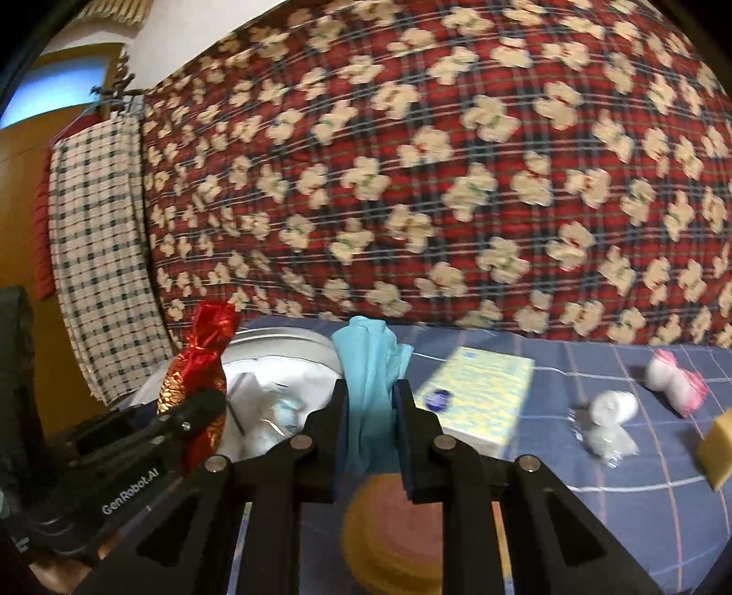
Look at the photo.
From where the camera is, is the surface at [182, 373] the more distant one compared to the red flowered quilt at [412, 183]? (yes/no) No.
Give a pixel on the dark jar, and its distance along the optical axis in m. Not visible.
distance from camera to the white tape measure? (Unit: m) White tape measure not found.
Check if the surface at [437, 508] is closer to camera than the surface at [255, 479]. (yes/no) No.
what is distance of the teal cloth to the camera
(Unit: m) 0.122
